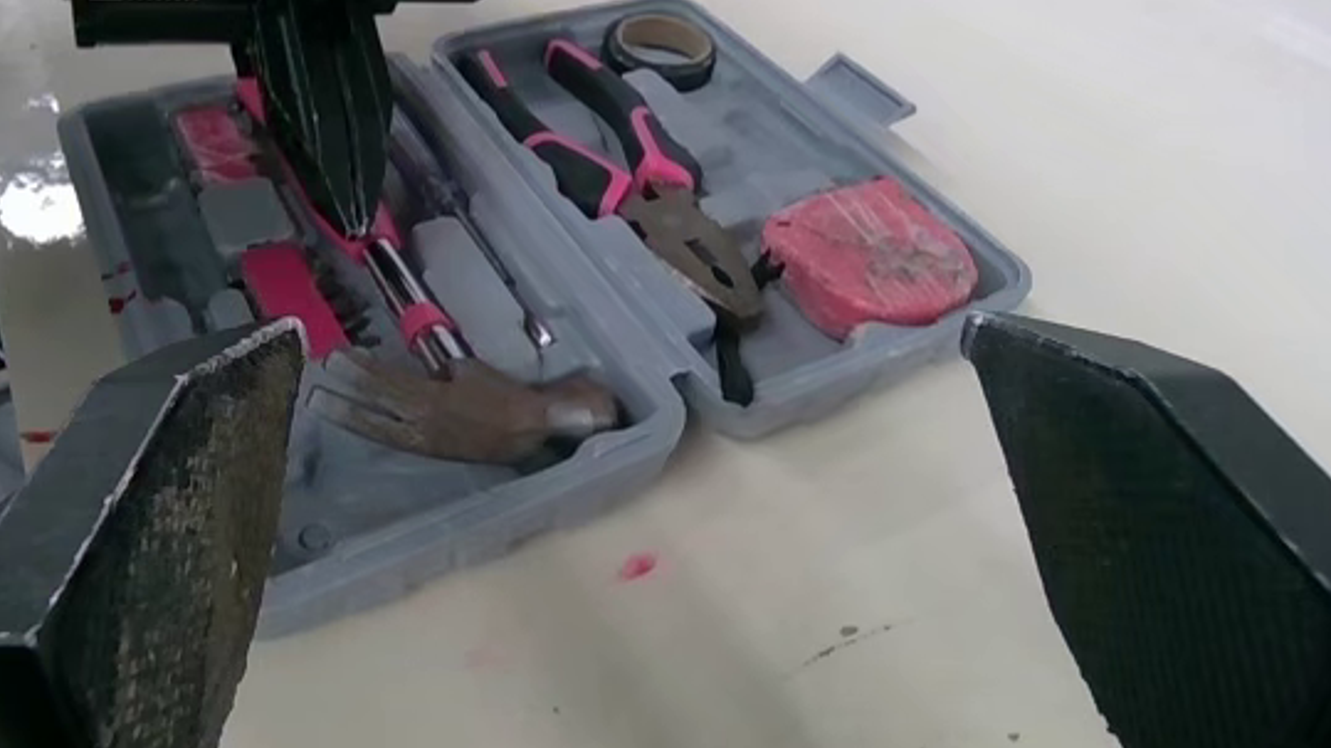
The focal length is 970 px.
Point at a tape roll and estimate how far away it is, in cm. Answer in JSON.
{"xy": [667, 43], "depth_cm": 37.2}
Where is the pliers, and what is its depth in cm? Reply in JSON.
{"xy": [655, 191], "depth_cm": 30.5}
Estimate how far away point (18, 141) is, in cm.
32.7
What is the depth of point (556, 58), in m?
0.353
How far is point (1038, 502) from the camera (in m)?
0.090
